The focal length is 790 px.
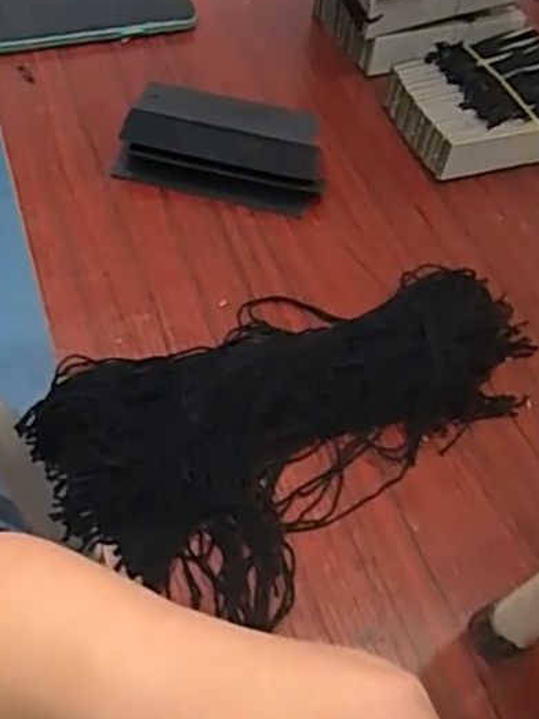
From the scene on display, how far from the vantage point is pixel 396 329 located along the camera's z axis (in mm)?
405

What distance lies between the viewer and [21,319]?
130.6 centimetres

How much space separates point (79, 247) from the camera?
463 mm

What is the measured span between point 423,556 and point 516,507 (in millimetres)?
57

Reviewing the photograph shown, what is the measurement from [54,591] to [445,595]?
0.662 ft

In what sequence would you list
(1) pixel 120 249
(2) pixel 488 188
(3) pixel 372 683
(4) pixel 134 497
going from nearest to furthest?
(3) pixel 372 683 → (4) pixel 134 497 → (1) pixel 120 249 → (2) pixel 488 188

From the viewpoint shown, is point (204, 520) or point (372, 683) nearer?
point (372, 683)

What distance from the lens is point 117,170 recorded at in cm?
50.1

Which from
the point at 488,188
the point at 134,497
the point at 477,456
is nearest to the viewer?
the point at 134,497

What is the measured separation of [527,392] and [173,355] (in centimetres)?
19.5

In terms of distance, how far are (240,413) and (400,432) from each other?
85mm

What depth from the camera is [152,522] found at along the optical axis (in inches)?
14.51

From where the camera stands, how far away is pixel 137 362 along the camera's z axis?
41.8 centimetres

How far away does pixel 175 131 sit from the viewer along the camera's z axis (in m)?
0.504

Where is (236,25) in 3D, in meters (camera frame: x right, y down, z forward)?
(-0.026, -0.267, 0.616)

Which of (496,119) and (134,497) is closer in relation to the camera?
(134,497)

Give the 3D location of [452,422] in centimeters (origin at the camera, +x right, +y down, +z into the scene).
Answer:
(9.6, 3.3, 41.1)

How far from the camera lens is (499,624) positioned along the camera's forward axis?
1.086ft

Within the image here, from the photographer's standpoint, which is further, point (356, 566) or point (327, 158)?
point (327, 158)

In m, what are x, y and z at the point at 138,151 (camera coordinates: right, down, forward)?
(-0.084, -0.134, 0.501)

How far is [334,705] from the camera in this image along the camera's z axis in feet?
0.671

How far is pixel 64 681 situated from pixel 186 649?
3.2 centimetres

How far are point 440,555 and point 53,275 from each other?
260 millimetres
